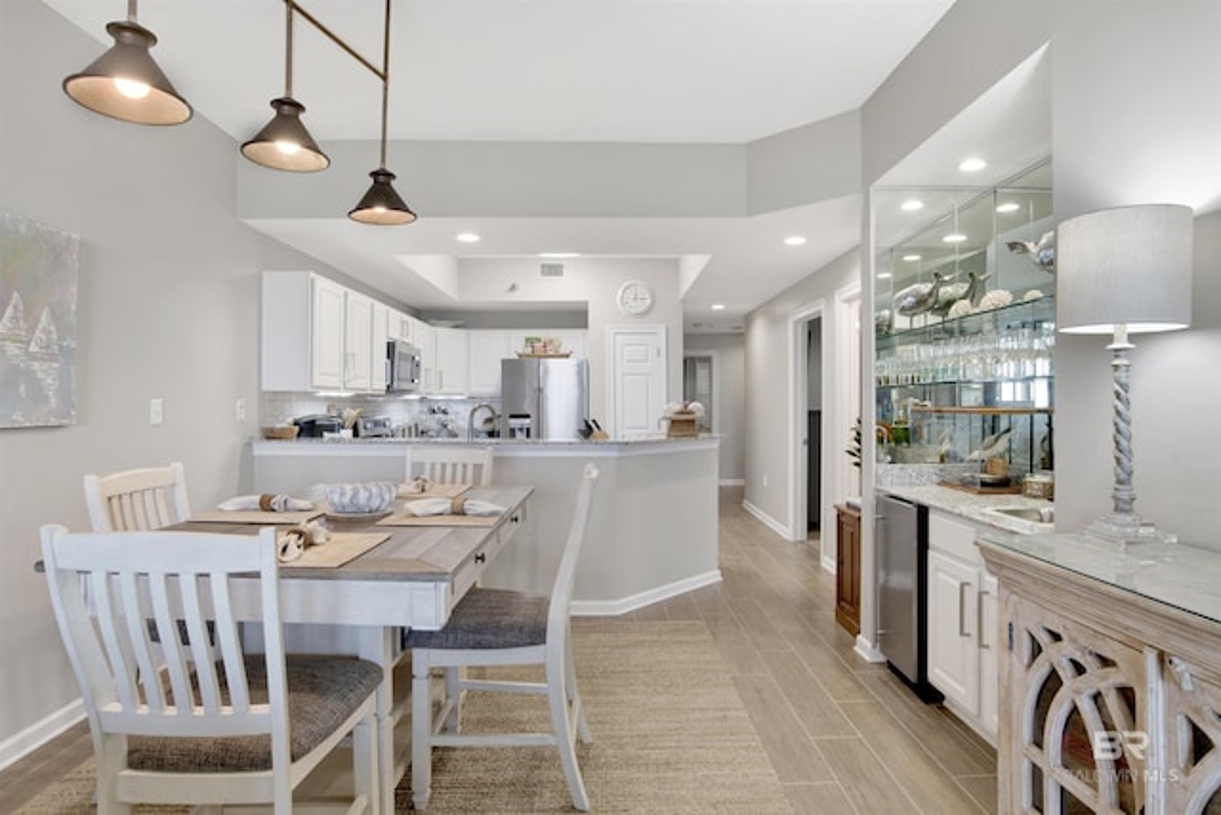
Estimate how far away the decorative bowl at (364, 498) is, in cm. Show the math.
Edges: (323, 500), (396, 497)
Actual span ≈ 25.9 cm
Span in pixels = sqrt((396 - 323)^2 + (500 - 497)^2) = 73 px
Focal length ≈ 600 px
Distance = focal length * actual span / span in pixels = 600 * 25.9 / 73 = 212.9 cm
